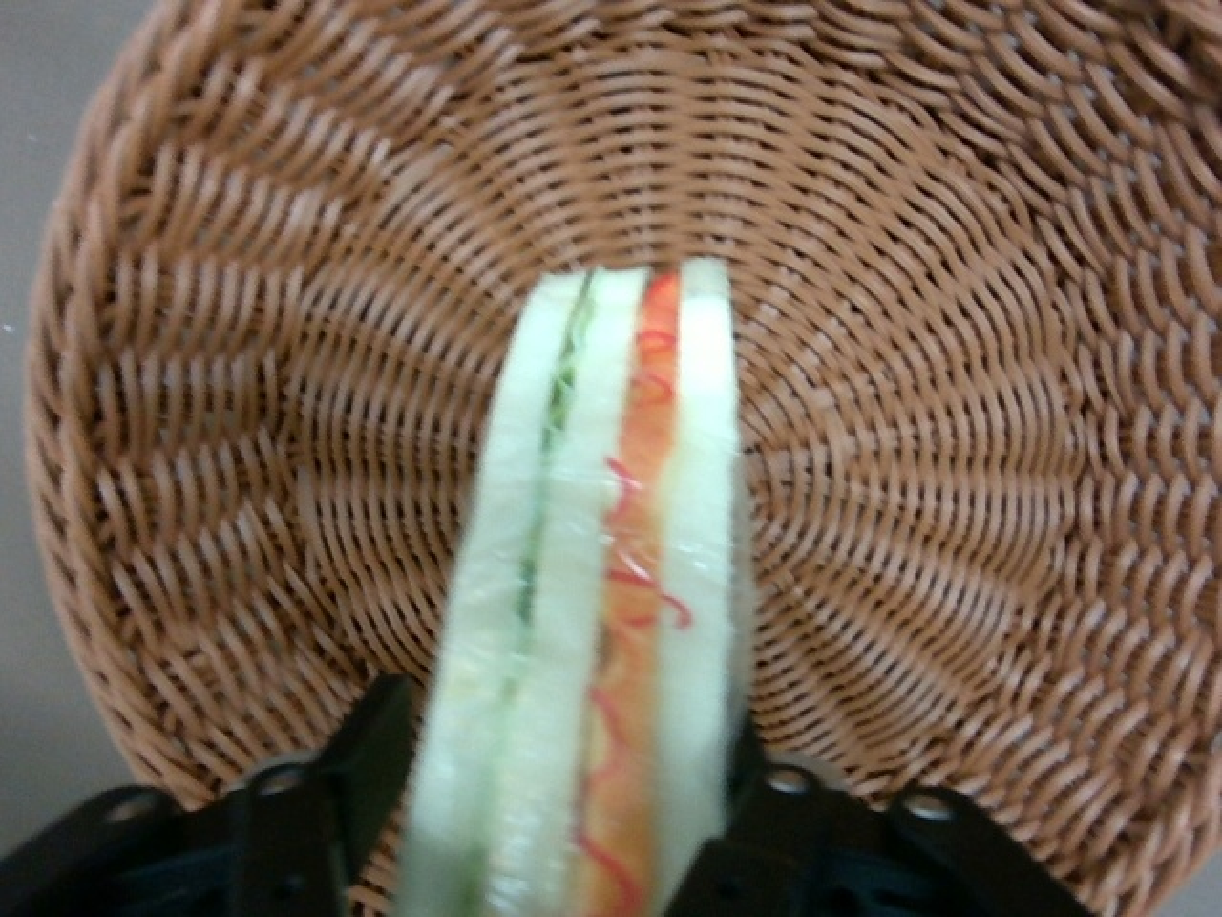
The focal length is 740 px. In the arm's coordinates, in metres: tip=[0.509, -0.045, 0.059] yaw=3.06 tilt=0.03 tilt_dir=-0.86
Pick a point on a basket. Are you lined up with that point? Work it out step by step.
Basket: at (957, 199)
Where the gripper would land: (561, 705)
Gap right in the picture: about 0.099 m
Gap up in the picture: about 0.114 m
Picture right, in the arm's axes = (cos(yaw), sin(yaw)) = (cos(3.06), sin(3.06)) = (-0.997, 0.082)
Picture up, in the arm's axes = (-sin(yaw), cos(yaw)) = (-0.082, -0.997)
Move = gap right * picture right + gap up * picture up = 0.099 * (-0.997, 0.082) + 0.114 * (-0.082, -0.997) = (-0.108, -0.106) m
Target = tip + move = (0.509, -0.045) + (-0.108, -0.106) = (0.401, -0.151) m
Distance to move = sqrt((-0.108)^2 + (-0.106)^2) = 0.151 m
Lined up (within 0.02 m)? 0.151 >= 0.02, so no
